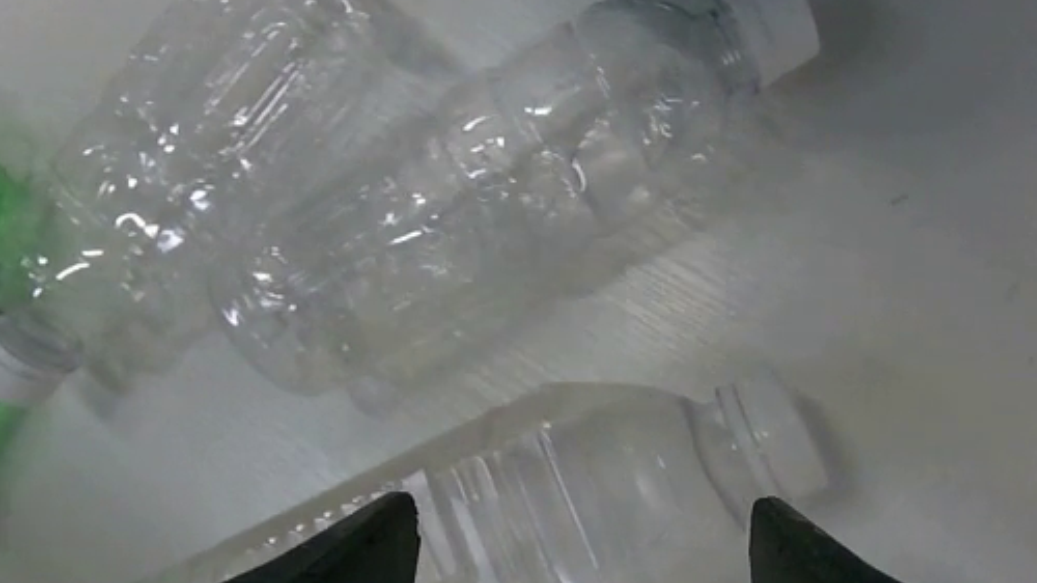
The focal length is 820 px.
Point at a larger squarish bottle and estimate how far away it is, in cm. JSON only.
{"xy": [401, 268], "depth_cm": 29.0}
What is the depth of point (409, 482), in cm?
23.2
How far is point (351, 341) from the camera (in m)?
0.301
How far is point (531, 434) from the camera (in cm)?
22.5
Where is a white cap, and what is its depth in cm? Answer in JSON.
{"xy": [770, 11], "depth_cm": 23.7}
